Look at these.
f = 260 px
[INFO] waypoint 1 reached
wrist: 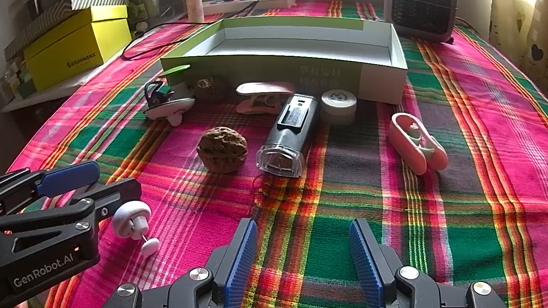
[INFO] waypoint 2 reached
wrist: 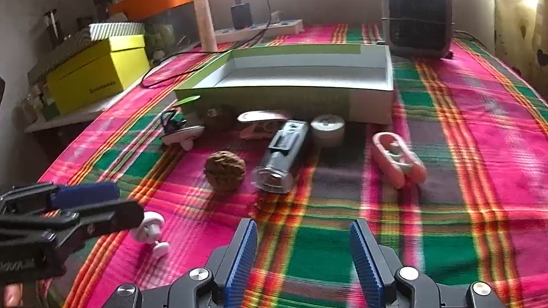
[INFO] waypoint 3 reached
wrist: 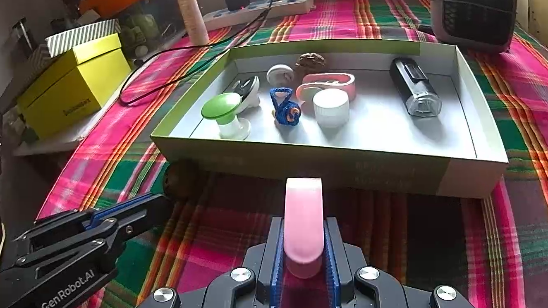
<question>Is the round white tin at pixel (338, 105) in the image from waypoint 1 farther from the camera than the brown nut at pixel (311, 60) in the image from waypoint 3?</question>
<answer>no</answer>
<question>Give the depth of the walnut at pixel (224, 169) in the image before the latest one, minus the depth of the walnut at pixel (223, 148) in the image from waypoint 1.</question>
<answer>3 centimetres</answer>
